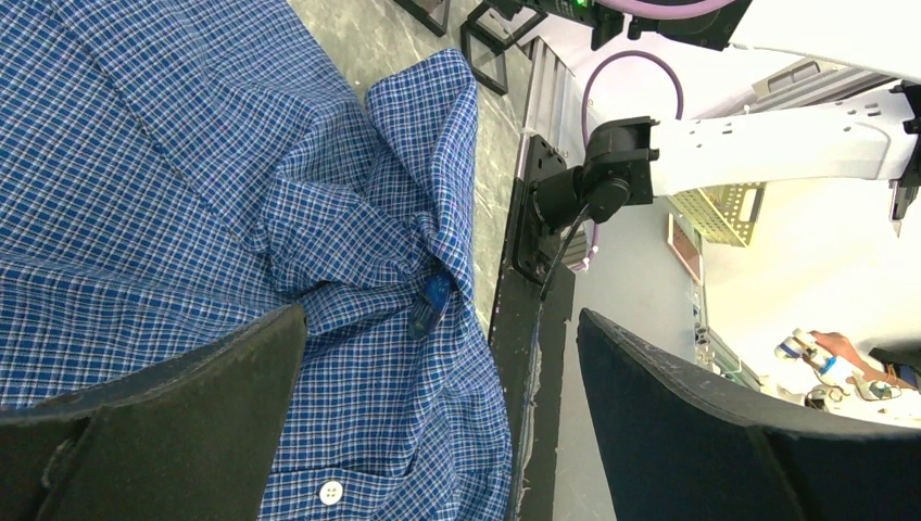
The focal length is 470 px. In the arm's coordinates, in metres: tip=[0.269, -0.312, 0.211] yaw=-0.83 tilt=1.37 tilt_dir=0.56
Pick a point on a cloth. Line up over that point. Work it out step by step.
Cloth: at (218, 194)
Spot straight below the gripper: (234, 385)
Gap right in the picture ≈ -0.036 m
Gap up in the picture ≈ 0.114 m
Picture right, in the arm's axes = (cos(yaw), sin(yaw)) = (cos(-0.83), sin(-0.83)) = (0.675, -0.738)
Picture up, in the arm's axes = (-sin(yaw), cos(yaw)) = (0.738, 0.675)
Move = gap right × picture right + gap up × picture up = -0.036 × (0.675, -0.738) + 0.114 × (0.738, 0.675) = (0.060, 0.104) m
New position = tip + move = (0.269, -0.312) + (0.060, 0.104) = (0.329, -0.208) m
Distance to move = √(0.060² + 0.104²) = 0.120 m
Lined up already (within 0.02 m)? 0.120 ≥ 0.02, so no
